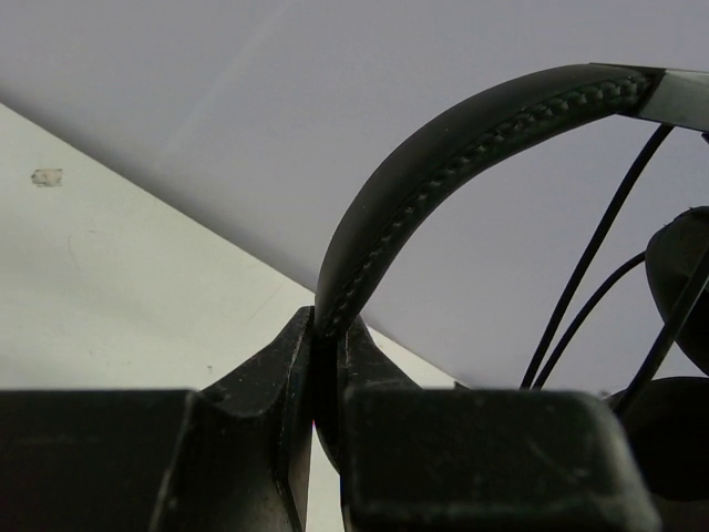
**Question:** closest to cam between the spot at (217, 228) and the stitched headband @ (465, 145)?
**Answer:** The stitched headband @ (465, 145) is closest.

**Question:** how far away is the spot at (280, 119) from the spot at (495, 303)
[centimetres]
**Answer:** They're about 39.8 centimetres apart.

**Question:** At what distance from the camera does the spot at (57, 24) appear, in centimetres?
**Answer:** Looks like 37.9 centimetres.

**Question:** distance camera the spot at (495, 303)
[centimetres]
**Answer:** Roughly 63.1 centimetres from the viewpoint.

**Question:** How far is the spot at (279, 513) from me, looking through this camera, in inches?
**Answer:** Depth: 3.1 inches.

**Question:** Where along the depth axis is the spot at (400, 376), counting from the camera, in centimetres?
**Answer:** 8.9 centimetres.

